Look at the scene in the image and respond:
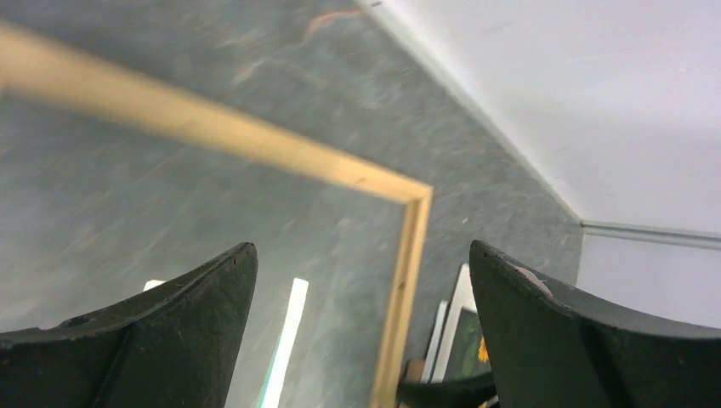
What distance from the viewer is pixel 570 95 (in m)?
0.413

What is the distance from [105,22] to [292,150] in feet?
0.405

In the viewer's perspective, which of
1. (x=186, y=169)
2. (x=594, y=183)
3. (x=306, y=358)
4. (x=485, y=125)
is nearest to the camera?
(x=186, y=169)

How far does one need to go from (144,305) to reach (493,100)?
456 mm

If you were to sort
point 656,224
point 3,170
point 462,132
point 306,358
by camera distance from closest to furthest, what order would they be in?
point 3,170 < point 306,358 < point 462,132 < point 656,224

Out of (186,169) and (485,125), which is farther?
(485,125)

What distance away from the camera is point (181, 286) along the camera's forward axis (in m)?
0.098

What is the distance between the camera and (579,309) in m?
0.080

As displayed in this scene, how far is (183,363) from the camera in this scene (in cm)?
8.9

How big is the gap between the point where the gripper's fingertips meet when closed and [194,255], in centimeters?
13.0

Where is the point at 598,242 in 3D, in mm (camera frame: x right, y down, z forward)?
(549, 88, 861)

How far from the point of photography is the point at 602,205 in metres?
0.728

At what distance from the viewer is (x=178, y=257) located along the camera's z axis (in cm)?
22.0

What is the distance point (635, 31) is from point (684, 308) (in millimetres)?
690

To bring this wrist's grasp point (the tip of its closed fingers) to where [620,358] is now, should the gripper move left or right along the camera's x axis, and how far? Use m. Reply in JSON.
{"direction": "right", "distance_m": 0.044}

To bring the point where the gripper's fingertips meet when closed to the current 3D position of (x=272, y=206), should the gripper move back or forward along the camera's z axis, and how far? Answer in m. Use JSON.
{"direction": "forward", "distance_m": 0.112}

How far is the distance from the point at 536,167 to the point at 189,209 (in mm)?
545

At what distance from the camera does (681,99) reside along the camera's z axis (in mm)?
372

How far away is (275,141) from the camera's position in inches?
9.89

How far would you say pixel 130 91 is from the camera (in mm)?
193

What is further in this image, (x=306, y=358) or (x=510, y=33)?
(x=510, y=33)

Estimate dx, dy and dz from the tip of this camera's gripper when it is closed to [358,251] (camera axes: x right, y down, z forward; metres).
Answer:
(-0.005, 0.022, 0.177)

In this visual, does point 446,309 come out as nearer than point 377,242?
No

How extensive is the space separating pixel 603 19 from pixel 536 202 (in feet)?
1.181

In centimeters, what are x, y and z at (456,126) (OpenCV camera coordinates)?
(10.3, -9.1, 42.2)

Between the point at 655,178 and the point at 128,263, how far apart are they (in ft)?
2.229

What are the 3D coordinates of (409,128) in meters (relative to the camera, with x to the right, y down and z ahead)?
(0.042, -0.075, 0.362)
